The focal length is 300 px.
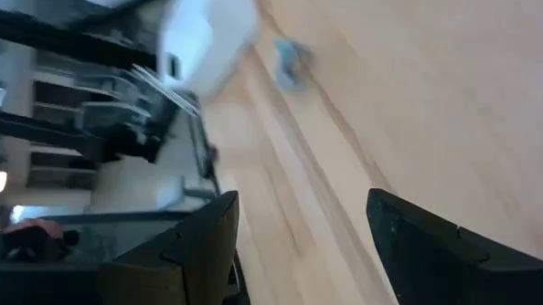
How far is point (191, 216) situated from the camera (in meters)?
0.081

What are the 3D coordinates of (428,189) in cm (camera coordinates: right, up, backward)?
(10.4, -2.5, -19.4)

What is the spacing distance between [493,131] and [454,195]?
0.142 feet

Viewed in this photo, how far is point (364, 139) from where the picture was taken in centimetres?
24.3

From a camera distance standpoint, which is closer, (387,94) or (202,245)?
(202,245)

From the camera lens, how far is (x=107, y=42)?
526mm

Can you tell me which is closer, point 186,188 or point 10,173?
point 186,188

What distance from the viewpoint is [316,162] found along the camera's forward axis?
0.285 m

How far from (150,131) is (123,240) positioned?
0.640 m

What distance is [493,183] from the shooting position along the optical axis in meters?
0.165

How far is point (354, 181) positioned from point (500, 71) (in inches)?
4.82

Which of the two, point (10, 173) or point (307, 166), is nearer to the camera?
point (307, 166)

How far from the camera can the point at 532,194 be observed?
0.493ft

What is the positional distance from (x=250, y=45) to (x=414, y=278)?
40.6 centimetres

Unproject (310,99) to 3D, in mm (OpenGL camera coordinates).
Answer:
(40, 54, -304)

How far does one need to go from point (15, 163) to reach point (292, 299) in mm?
4722

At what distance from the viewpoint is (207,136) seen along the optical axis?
518 mm

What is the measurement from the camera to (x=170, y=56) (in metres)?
0.530

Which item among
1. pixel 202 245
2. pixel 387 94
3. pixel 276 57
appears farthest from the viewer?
pixel 276 57

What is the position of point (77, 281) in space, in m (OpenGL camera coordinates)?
(-0.023, -0.016, -0.035)

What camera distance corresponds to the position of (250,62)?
1.385 ft

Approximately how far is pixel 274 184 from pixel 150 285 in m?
0.293

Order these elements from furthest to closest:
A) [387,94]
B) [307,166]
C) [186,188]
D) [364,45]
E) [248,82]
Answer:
1. [186,188]
2. [248,82]
3. [307,166]
4. [364,45]
5. [387,94]
